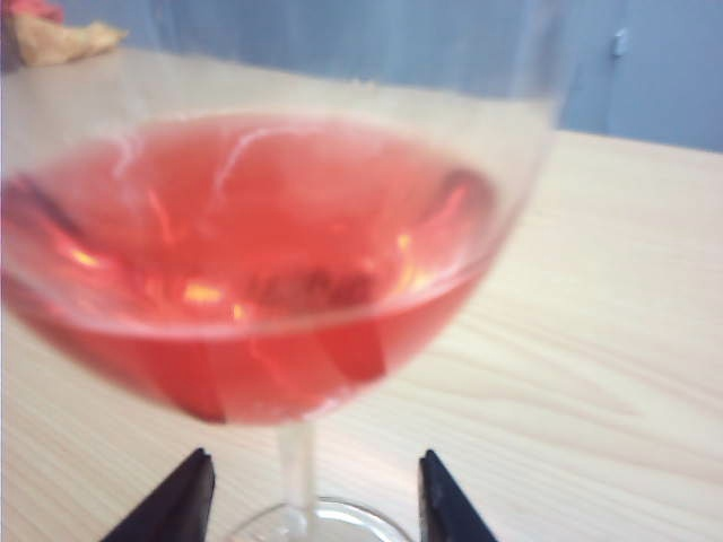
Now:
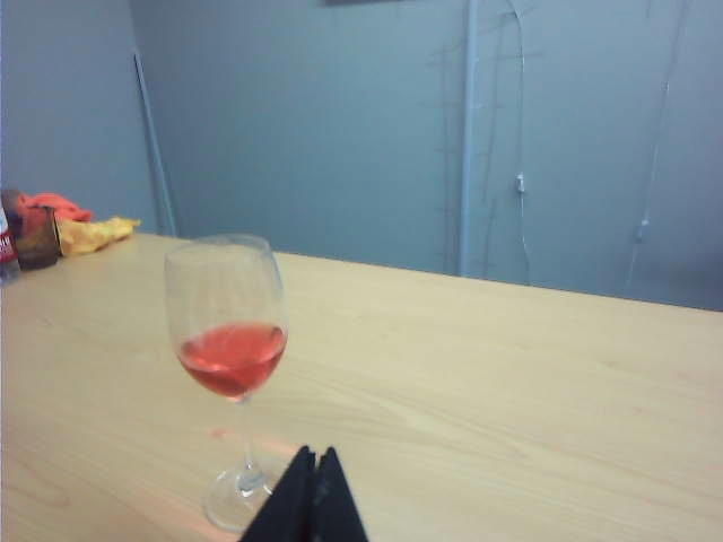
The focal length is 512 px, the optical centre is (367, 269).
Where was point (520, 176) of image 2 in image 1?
[616, 36]
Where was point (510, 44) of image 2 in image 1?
out of view
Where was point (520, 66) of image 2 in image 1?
out of view
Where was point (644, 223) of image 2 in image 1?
out of view
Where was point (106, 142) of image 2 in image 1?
out of view
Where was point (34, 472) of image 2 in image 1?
out of view
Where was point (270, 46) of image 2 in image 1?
out of view
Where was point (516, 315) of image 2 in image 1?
out of view
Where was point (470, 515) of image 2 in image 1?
out of view
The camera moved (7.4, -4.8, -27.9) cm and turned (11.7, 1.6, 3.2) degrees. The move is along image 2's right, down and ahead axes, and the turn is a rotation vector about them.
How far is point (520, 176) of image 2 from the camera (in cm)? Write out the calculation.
Same point in image 1: (616, 36)
Lens distortion: small
With the camera's turn undone = (616, 36) rotated by (-11.7, -1.6, -3.2) degrees = (573, 143)
Shift in x = 573 − 520 = 53 px
Pixels from centre = 573 − 367 = 206 px
Depth = (focal length × move right − pixels from centre × move ahead) ÷ shift = (512 × 7.4 − 206 × (-27.9)) ÷ 53 = (3788.8 − (-5747.4)) ÷ 53 = 9536.2 ÷ 53 = 179.9 cm
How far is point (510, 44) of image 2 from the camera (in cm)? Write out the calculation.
Same point in image 1: out of view, so can't triangulate
Depth ≈ 170.7 cm
